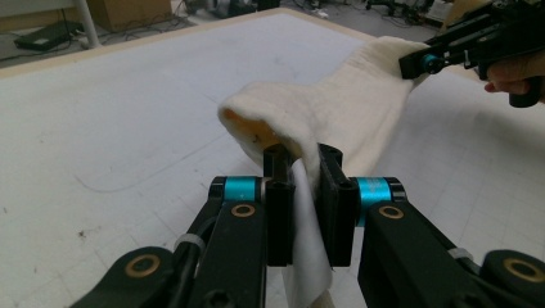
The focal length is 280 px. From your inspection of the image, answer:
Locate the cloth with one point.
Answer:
[347, 109]

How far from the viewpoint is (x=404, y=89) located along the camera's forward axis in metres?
0.27

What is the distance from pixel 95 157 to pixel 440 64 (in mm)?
318

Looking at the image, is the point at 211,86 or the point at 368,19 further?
the point at 368,19

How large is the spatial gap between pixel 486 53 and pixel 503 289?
0.880ft

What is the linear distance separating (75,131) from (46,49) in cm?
206.8

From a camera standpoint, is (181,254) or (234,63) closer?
(181,254)

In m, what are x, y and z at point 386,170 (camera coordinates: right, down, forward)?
(0.101, 0.014, 0.247)

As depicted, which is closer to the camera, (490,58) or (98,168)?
(98,168)

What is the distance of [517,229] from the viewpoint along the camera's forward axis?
21.2cm

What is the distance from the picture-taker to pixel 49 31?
185.5cm

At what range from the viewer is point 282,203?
0.254 feet

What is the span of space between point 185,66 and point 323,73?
0.599 feet

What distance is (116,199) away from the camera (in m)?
0.20

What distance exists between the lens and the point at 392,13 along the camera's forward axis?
3.24 m

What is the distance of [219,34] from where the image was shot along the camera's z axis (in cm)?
45.4

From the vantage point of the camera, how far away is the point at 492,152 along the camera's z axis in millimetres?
284

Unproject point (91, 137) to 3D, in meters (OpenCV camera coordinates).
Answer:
(-0.158, -0.014, 0.243)
